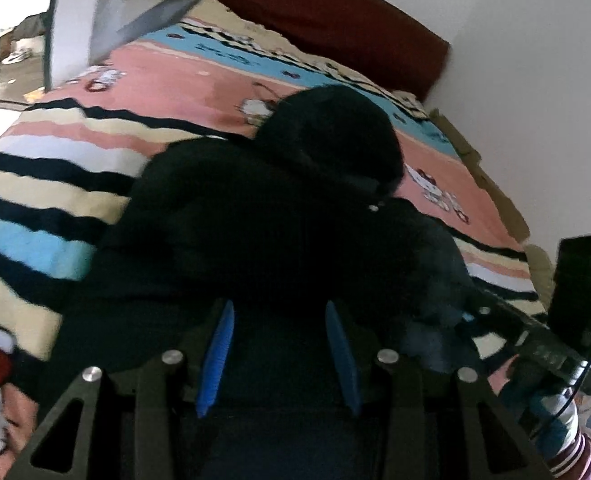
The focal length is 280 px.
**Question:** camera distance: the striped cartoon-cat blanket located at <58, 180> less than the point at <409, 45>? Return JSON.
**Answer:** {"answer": true}

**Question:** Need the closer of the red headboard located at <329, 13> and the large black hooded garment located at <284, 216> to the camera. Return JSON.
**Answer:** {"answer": "large black hooded garment"}

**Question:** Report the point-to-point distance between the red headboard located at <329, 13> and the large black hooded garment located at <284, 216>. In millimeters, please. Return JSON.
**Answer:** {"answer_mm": 1489}

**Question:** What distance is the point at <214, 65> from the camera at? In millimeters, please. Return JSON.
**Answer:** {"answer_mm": 727}

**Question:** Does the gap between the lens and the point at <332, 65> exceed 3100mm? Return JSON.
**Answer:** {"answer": false}

